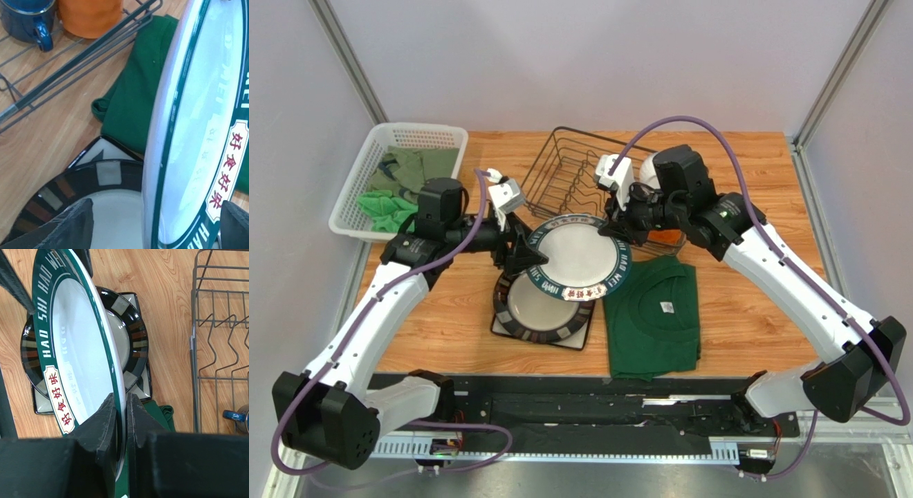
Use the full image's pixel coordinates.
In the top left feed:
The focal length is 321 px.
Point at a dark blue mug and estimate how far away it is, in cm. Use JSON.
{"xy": [27, 12], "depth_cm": 34.9}
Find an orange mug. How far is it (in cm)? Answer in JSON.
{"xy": [90, 8], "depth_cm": 37.2}
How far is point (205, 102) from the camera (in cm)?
19.1
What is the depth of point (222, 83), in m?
0.200
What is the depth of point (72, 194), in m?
0.347
